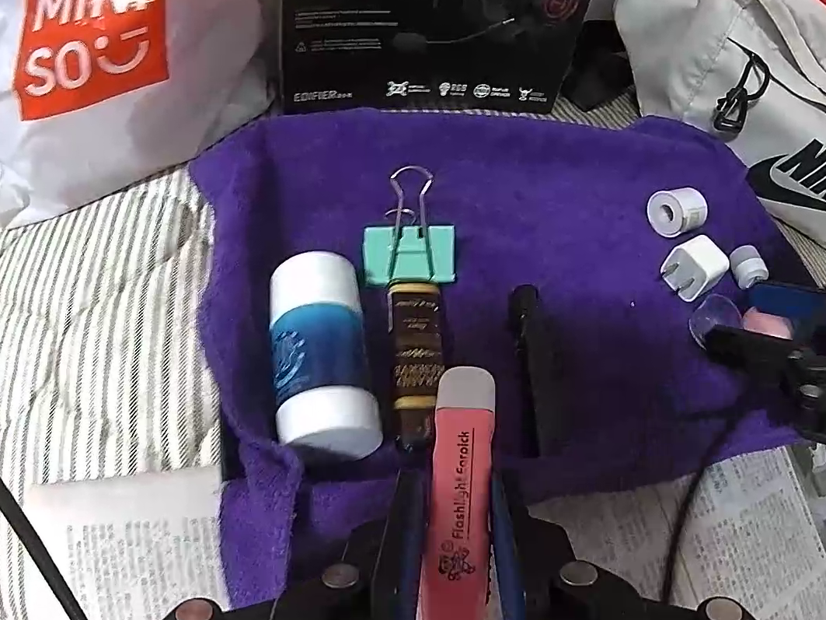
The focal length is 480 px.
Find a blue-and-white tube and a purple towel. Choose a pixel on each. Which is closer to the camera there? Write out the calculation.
Blue-and-white tube: pixel (320, 351), depth ≈ 15.6 cm
Purple towel: pixel (541, 172), depth ≈ 27.4 cm
Compare the depths: 15.6 < 27.4
Closer: blue-and-white tube
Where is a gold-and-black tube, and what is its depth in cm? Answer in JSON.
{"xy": [415, 359], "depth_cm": 18.8}
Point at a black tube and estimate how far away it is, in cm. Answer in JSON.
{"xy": [538, 366], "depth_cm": 18.8}
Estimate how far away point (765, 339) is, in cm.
17.2
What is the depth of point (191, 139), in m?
0.234
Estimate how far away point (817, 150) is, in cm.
26.2
